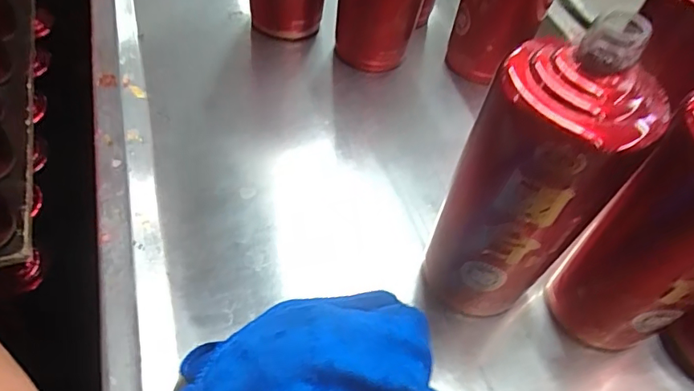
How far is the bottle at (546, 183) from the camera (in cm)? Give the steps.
Edge pixels: (651, 24), (424, 286)
Actual span: about 19.9 cm
Apparent span = sqrt((651 - 424)^2 + (286 - 24)^2) = 347 px
Focal length: about 510 px
Depth = focal length * actual span / apparent span = 510 * 19.9 / 347 = 29.2 cm
